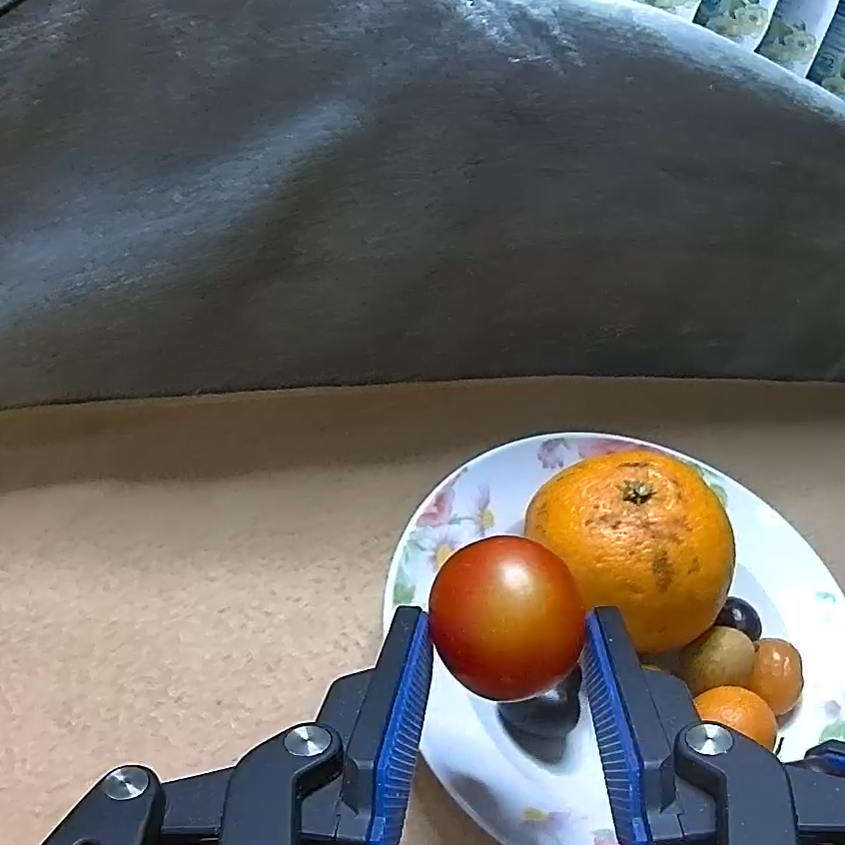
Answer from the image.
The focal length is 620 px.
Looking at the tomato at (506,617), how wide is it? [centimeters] 2.9 cm
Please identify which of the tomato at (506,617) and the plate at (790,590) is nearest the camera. the tomato
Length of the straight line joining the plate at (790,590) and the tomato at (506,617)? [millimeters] 169 mm
